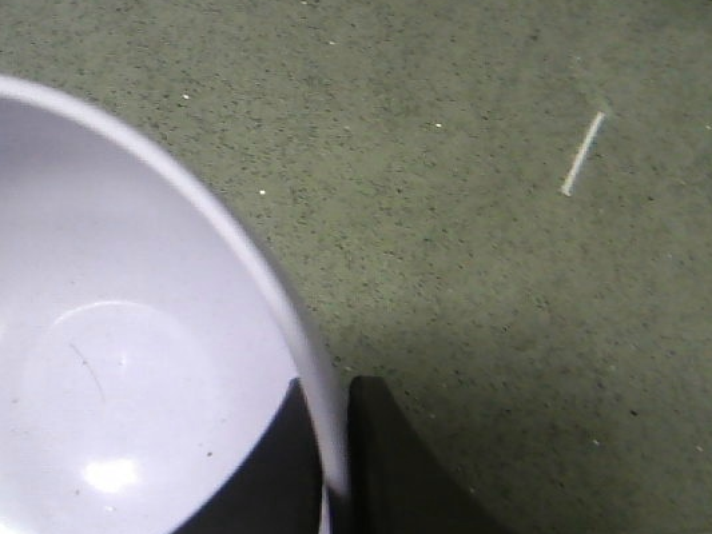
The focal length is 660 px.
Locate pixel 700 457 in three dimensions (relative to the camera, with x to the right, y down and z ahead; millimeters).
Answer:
(193, 107, 380)

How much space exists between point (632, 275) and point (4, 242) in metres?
0.38

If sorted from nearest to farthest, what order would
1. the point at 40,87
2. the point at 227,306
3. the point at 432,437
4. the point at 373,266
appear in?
the point at 40,87 < the point at 227,306 < the point at 432,437 < the point at 373,266

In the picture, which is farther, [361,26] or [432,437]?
[361,26]

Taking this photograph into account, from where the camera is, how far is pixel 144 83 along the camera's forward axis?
500 millimetres

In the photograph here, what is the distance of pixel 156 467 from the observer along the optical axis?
16.0cm

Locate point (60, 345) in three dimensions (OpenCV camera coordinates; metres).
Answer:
(-0.074, 0.020, 0.166)

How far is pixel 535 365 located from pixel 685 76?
0.26 meters

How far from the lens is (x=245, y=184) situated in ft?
1.51

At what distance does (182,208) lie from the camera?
0.14 metres

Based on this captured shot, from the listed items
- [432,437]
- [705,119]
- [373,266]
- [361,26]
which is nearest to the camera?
[432,437]

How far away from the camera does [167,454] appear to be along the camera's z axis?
0.524 ft

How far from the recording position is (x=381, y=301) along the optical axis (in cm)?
42.4

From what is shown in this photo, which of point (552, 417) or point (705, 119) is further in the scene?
point (705, 119)

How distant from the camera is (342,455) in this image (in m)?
0.10

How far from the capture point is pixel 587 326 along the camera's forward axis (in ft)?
1.36

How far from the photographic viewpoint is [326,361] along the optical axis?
10.9cm

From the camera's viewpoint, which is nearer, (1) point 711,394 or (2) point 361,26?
(1) point 711,394

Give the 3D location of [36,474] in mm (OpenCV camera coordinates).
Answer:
(-79, 52, 164)

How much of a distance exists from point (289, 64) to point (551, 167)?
0.21 m

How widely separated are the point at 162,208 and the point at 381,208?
1.038 feet

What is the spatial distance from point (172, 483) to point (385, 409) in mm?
79

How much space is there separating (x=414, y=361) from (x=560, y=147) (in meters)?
0.19
